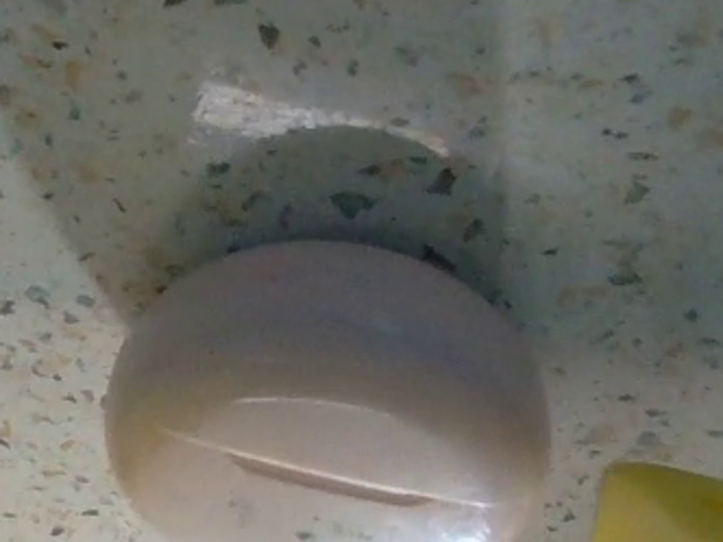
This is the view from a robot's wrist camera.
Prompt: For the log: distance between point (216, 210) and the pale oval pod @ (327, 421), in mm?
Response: 27 millimeters

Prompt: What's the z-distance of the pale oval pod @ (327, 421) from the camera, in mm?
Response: 80 millimeters

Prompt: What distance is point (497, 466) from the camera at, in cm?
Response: 8.6 centimeters

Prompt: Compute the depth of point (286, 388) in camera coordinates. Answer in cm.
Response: 7.9 centimeters

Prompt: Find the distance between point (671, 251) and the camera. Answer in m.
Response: 0.096 meters

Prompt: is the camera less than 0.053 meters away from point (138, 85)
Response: nope

